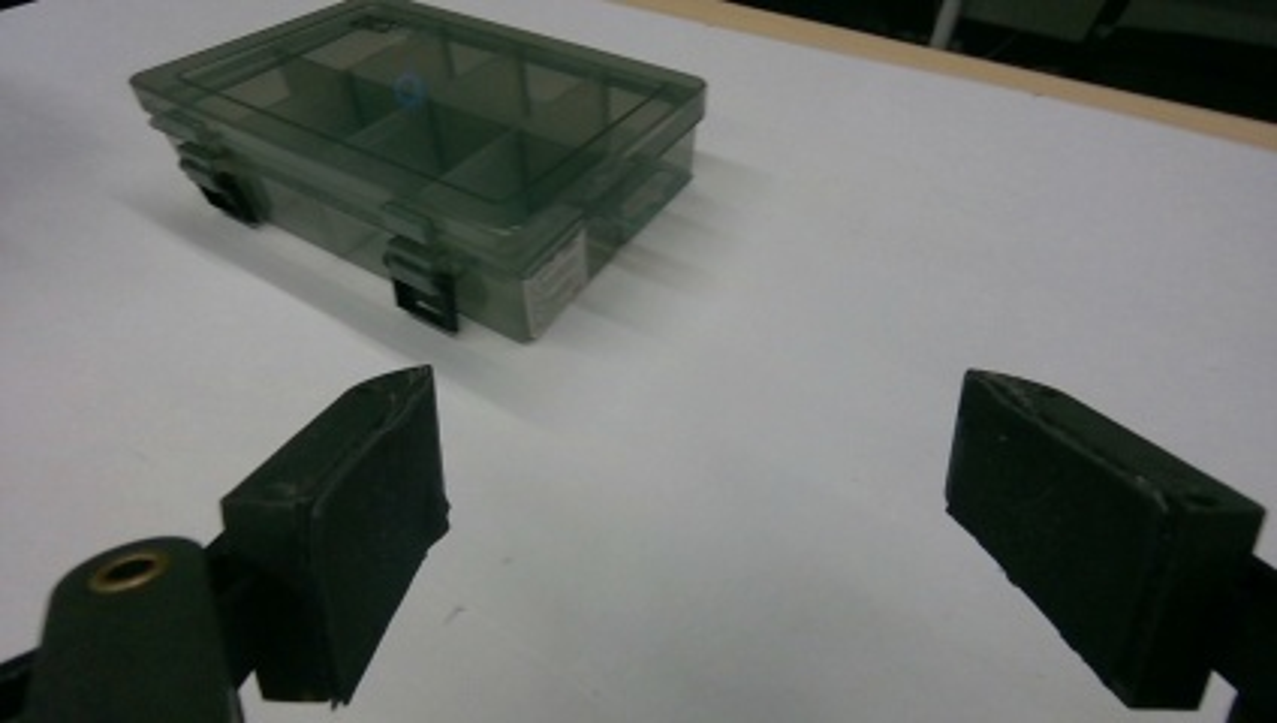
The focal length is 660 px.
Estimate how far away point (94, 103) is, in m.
0.35
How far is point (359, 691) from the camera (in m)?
0.16
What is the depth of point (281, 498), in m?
0.06
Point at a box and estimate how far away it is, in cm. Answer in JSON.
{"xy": [441, 185], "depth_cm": 21.1}
